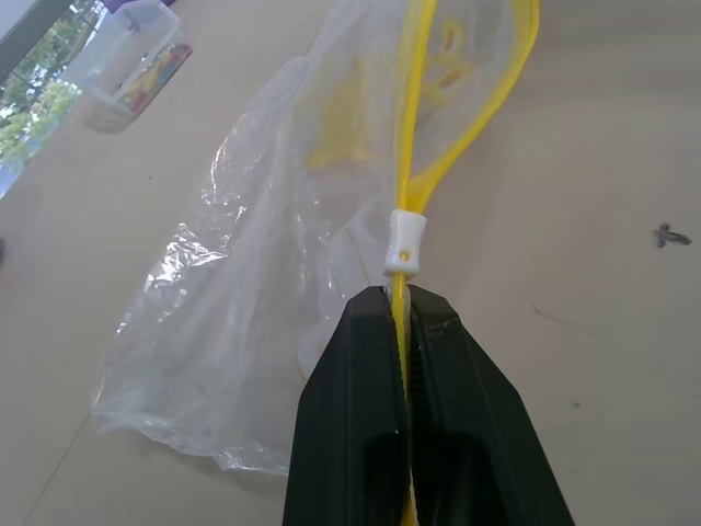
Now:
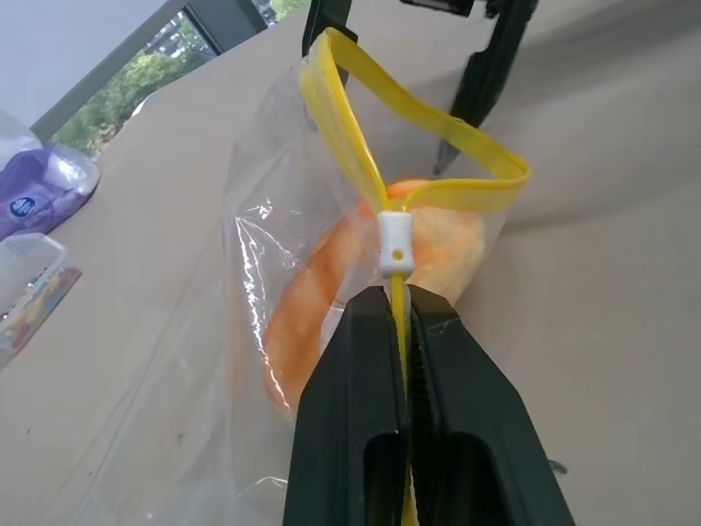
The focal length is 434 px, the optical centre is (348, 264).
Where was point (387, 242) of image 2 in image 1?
moved
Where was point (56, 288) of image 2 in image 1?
[169, 62]
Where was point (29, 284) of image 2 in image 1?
[142, 58]
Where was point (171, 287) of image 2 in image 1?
[284, 58]
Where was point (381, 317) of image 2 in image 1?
on the gripper
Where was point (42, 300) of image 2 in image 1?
[156, 72]
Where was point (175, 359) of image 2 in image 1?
[288, 118]
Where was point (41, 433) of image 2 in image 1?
[162, 176]
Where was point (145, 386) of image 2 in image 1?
[257, 139]
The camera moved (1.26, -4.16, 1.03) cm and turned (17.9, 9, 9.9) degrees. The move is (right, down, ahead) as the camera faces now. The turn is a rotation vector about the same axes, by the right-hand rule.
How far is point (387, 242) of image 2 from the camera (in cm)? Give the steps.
Match in image 1: it moved, so can't triangulate
Depth by eye ≈ 9.2 cm
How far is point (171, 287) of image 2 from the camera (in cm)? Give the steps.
Match in image 1: (284, 58)
Lens distortion: small
Without the rotation = (284, 58) rotated by (-17.9, -9, -9.9) degrees = (199, 220)
Disparity in y = 220 − 287 = -67 px
Pixels from centre = 220 − 264 = -44 px
Depth = (focal length × move down − pixels from centre × move ahead) / disparity = (434 × (-4.16) − (-44) × 1.03) / (-67) = (-1805.44 − (-45.32)) / (-67) = -1760.12 / (-67) = 26.3 cm
